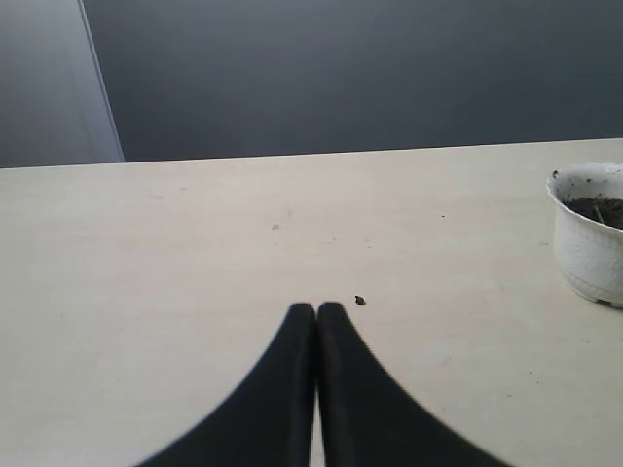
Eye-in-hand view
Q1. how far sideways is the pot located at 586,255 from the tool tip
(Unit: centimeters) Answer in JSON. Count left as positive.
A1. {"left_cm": -22.6}

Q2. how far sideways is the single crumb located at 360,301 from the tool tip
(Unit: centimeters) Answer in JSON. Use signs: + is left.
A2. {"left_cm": -4.3}

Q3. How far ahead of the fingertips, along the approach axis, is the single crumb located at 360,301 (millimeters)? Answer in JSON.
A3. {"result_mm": 269}

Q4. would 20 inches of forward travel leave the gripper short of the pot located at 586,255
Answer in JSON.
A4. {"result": false}

